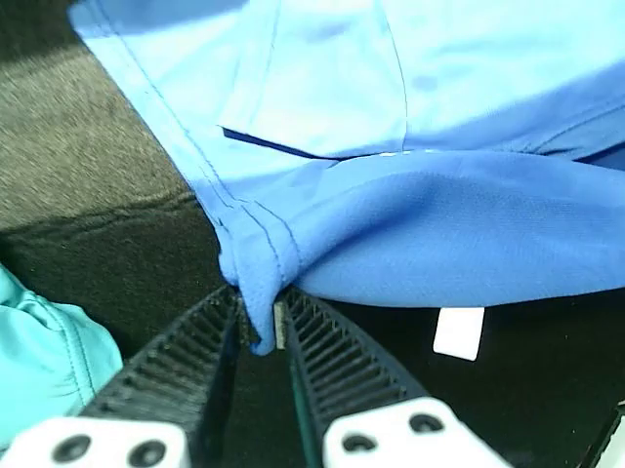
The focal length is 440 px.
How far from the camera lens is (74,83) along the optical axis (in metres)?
0.253

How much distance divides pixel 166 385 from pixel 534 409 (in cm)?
27.0

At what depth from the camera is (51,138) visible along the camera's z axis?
26.1cm

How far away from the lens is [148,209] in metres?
0.269

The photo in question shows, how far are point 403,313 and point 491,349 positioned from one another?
2.30 inches

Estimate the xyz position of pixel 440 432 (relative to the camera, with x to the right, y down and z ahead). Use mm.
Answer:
(24, 35, 76)

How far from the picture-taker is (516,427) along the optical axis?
0.281 m

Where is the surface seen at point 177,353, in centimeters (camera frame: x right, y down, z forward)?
(-2.8, 2.8, 9.8)

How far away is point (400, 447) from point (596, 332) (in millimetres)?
256

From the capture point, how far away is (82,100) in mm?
255

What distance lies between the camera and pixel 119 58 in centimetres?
23.7

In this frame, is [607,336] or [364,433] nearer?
[364,433]

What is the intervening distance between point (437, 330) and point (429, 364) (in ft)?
0.075

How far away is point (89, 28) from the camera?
0.783ft

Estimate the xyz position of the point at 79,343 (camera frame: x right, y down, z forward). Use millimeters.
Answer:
(-127, 66, 255)

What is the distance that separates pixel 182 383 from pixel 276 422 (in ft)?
0.735

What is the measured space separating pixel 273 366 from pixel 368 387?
8.05 inches

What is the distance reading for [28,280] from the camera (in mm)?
279

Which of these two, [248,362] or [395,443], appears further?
[248,362]

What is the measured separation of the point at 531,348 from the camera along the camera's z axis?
0.273 metres

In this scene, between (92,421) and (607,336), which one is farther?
(607,336)
